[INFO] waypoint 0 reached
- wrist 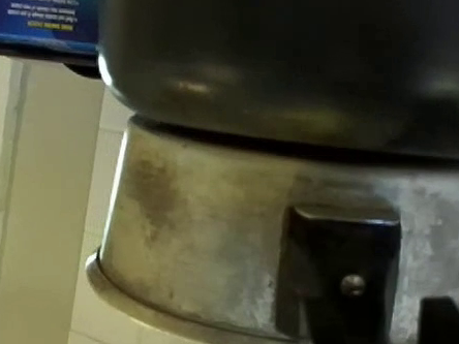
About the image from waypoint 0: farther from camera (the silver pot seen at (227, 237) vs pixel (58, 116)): pixel (58, 116)
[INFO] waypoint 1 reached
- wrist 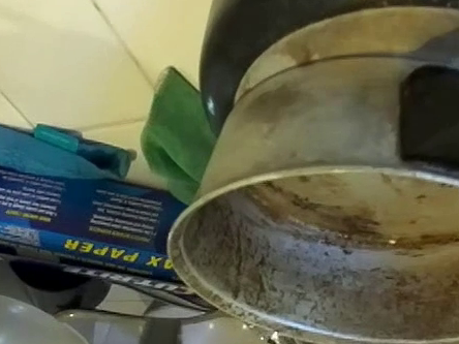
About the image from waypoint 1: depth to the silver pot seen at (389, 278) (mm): 366
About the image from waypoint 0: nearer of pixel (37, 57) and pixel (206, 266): pixel (206, 266)
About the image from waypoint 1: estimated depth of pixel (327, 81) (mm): 262
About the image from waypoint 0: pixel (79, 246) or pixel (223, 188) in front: pixel (223, 188)
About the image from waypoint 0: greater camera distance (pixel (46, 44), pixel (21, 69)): pixel (21, 69)
